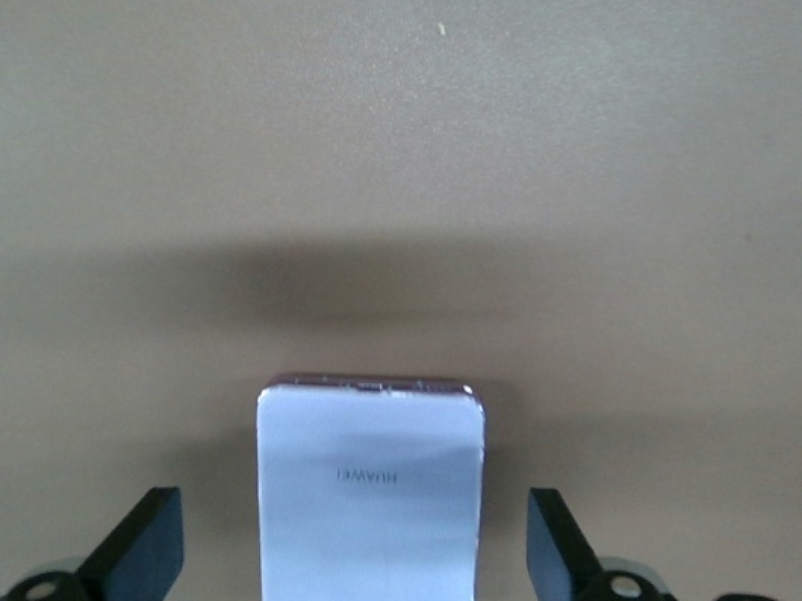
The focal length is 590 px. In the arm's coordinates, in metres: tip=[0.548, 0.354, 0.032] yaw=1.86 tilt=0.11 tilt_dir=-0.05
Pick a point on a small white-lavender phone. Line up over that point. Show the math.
Small white-lavender phone: at (374, 503)
Where the gripper would land: (363, 457)
Gap right in the image ≈ 0.003 m
Gap up in the image ≈ -0.017 m
Image right, in the arm's axes = (cos(yaw), sin(yaw)) = (cos(1.86), sin(1.86)) = (-0.285, 0.958)
Image up, in the arm's axes = (-sin(yaw), cos(yaw)) = (-0.958, -0.285)
Move = gap right × image right + gap up × image up = 0.003 × (-0.285, 0.958) + (-0.017) × (-0.958, -0.285) = (0.015, 0.008) m
Target = tip + move = (0.548, 0.354) + (0.015, 0.008) = (0.563, 0.362) m
Length of the move = √(0.015² + 0.008²) = 0.017 m
Lined up before moving (within 0.02 m)? 0.017 < 0.02, so yes
